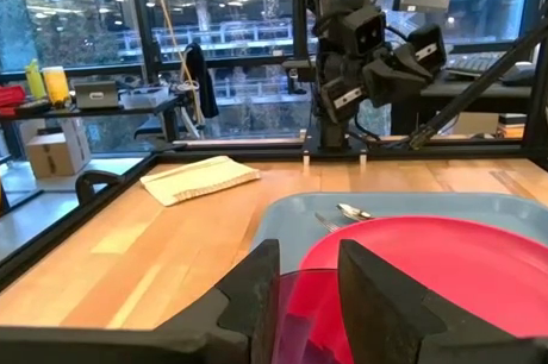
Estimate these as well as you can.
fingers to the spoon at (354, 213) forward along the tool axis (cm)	39.3
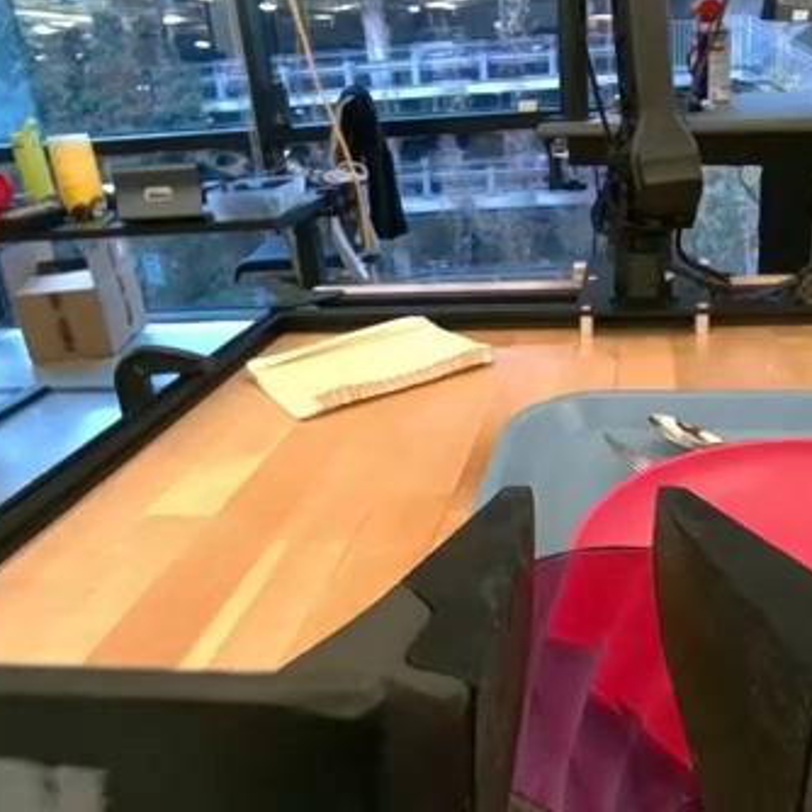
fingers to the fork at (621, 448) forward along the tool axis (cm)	39.1
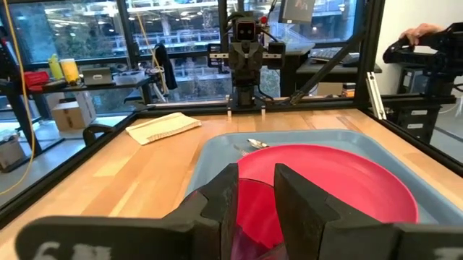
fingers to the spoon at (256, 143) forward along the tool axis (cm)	40.3
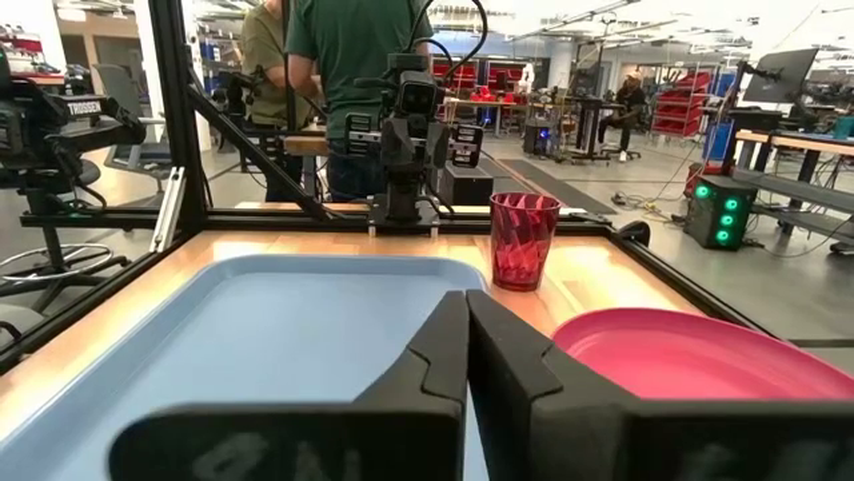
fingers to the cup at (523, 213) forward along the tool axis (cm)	40.3
